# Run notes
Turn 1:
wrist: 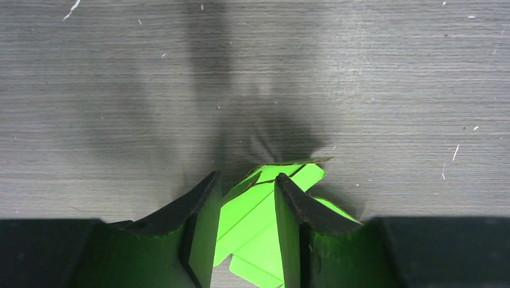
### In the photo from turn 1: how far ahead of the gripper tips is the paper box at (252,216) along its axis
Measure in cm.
about 3.4 centimetres

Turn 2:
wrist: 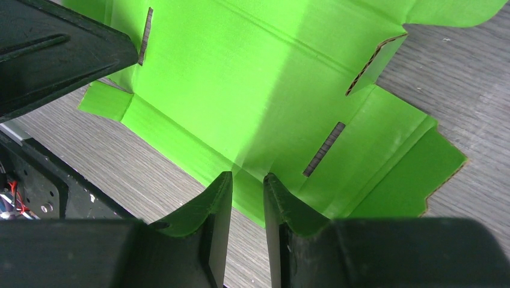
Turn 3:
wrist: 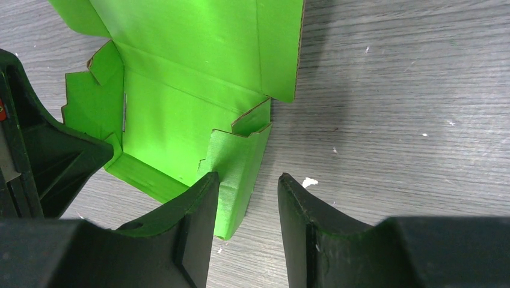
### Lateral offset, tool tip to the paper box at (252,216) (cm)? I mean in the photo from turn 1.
0.4 centimetres right

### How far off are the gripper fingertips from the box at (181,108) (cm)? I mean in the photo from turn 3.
about 7.2 centimetres

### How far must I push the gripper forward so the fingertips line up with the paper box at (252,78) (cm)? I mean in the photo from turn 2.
about 2.9 centimetres

